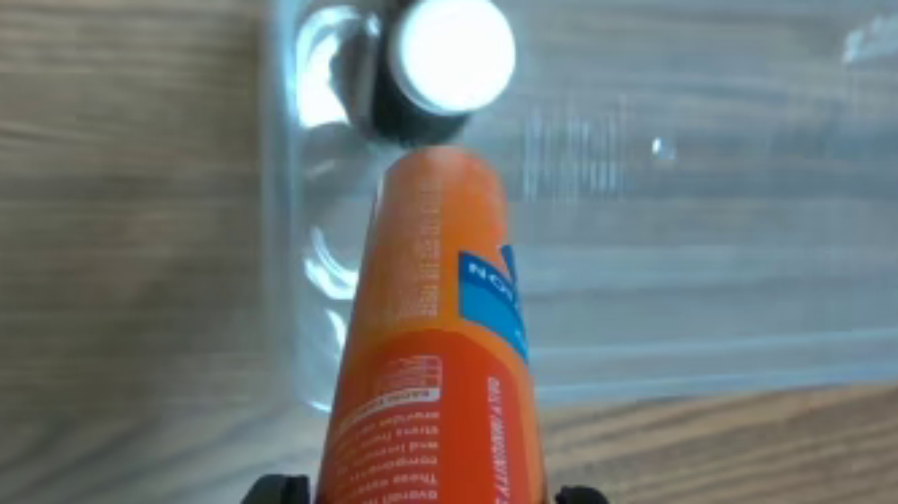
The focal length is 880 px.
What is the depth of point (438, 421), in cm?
9.5
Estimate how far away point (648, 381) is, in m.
0.369
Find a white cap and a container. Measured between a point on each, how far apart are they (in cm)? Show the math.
White cap: at (454, 41), depth ≈ 21.8 cm
Container: at (861, 154), depth ≈ 37.5 cm
Offset in the image plane ≈ 18.1 cm
Depth offset = 37.5 - 21.8 = 15.7 cm
Distance = √(offset in the image plane² + depth offset²) = √(18.1² + 15.7²) = 24.0 cm
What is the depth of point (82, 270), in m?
0.317
